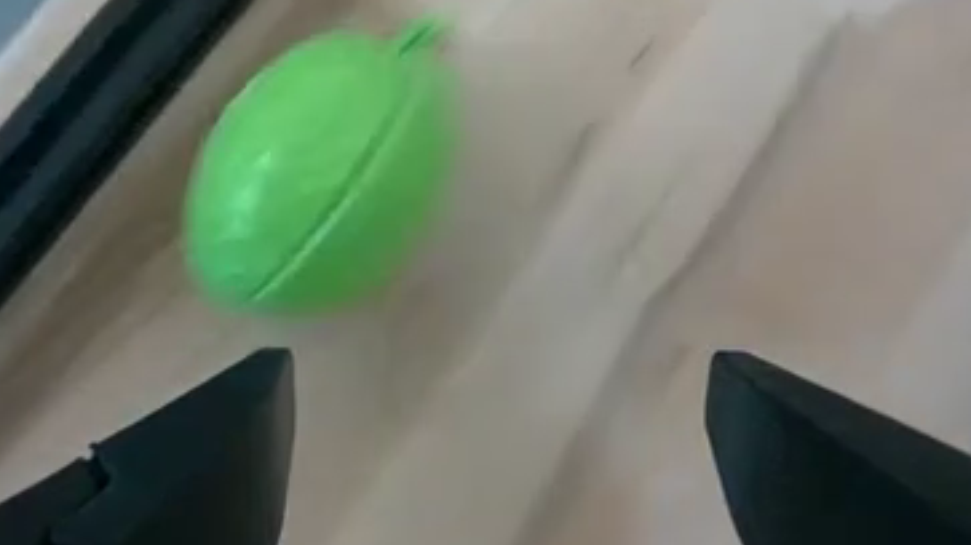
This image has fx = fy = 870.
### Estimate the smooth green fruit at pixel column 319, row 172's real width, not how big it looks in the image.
Approx. 54 mm.

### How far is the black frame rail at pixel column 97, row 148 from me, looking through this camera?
Approx. 205 mm.

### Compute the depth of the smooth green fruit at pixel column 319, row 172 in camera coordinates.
Approx. 174 mm.

